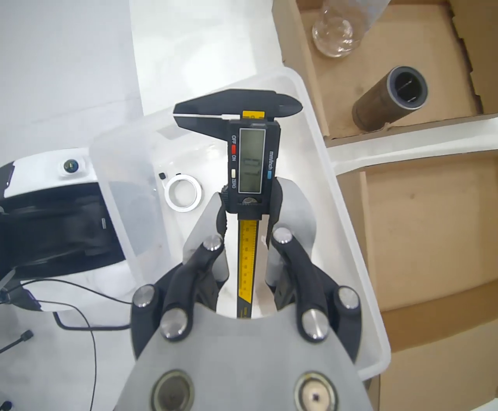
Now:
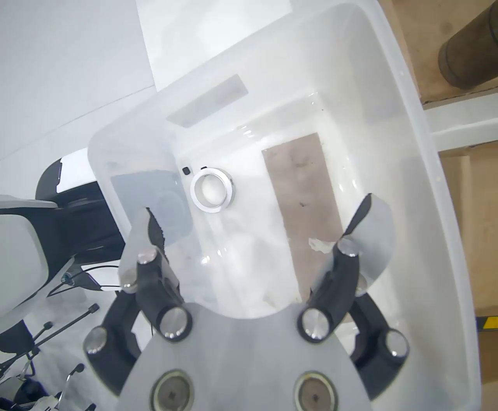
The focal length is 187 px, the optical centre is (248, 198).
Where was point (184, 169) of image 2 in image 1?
[160, 174]
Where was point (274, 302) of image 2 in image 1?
[231, 293]
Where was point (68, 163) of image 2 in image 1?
[22, 166]
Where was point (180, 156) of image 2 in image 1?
[158, 163]
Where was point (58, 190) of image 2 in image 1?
[6, 194]
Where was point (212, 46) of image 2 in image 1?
[194, 82]
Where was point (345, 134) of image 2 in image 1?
[288, 157]
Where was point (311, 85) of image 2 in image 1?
hidden
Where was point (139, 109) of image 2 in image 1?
[140, 120]
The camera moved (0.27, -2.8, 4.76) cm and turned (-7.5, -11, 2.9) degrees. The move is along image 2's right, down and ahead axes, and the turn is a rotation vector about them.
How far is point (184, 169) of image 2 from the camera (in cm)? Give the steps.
Match in image 1: (160, 174)
Lens distortion: small
Corrected for the turn = (160, 174) rotated by (7.5, 11, -2.9) degrees = (198, 154)
Disparity in y = 154 - 169 = -15 px
Pixels from centre = 154 - 198 = -44 px
Depth = (focal length * move down - pixels from centre * move ahead) / disparity = (187 * (-2.8) - (-44) * 4.76) / (-15) = (-523.6 - (-209.44)) / (-15) = -314.16 / (-15) = 20.9 cm
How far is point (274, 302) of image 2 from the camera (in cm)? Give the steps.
Match in image 1: (231, 293)
Lens distortion: small
Corrected for the turn = (231, 293) rotated by (7.5, 11, -2.9) degrees = (271, 264)
Disparity in y = 264 - 302 = -38 px
Pixels from centre = 264 - 198 = 66 px
Depth = (focal length * move down - pixels from centre * move ahead) / disparity = (187 * (-2.8) - 66 * 4.76) / (-38) = (-523.6 - 314.16) / (-38) = -837.76 / (-38) = 22.0 cm
